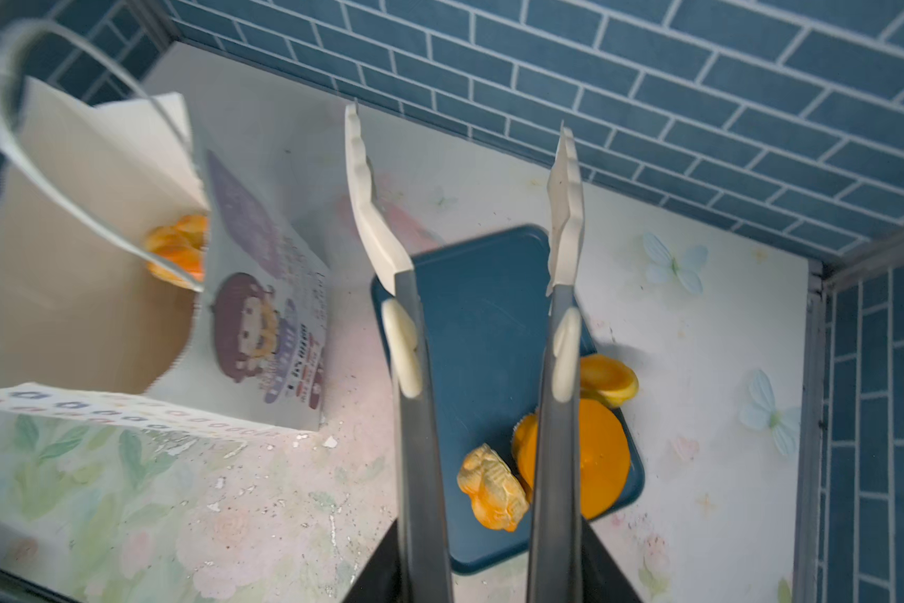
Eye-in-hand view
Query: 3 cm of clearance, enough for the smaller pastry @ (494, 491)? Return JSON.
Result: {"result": false}
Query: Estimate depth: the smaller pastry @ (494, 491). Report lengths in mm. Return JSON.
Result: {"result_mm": 362}
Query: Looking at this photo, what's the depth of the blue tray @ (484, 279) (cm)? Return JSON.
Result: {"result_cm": 52.3}
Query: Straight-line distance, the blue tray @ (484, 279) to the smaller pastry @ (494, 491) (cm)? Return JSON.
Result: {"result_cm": 27.5}
